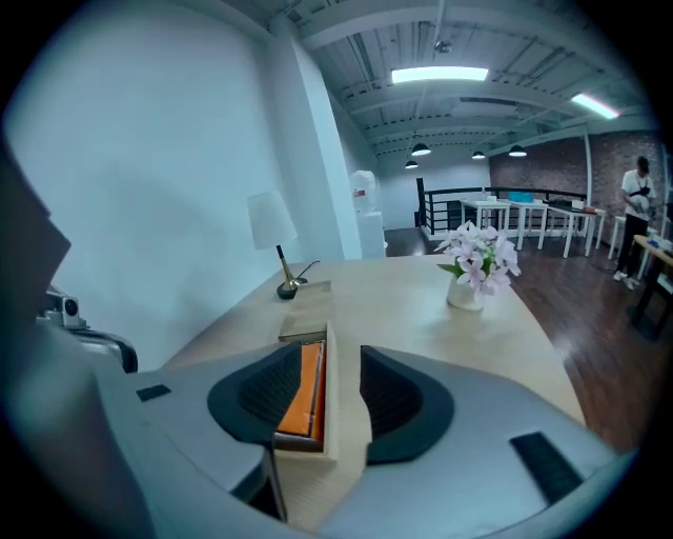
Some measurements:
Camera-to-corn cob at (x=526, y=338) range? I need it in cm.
not in this picture

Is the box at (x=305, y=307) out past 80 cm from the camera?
no

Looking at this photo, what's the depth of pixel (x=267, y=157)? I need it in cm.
79.3

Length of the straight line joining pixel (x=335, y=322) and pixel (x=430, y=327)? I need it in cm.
23.7

